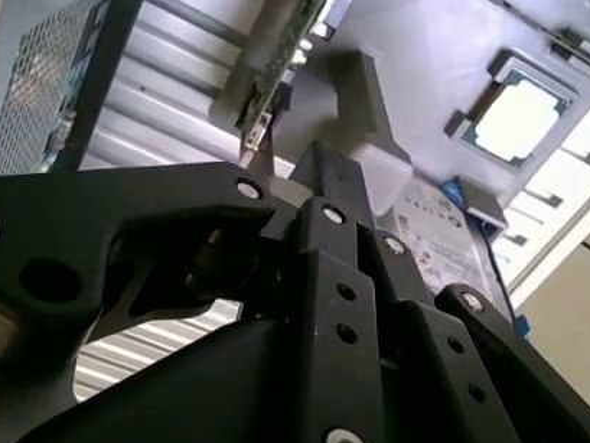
Q1. So how far away from us is point (491,94) in this picture? (Unit: cm) Format: JSON
A1. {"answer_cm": 35.8}

Q2. Tell me the distance from the camera to point (548,3). (Unit: cm) Format: JSON
A2. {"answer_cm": 32.6}

Q3. What distance is there between point (296,170) and point (309,116)? (Unit: cm) Format: JSON
A3. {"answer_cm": 22.0}

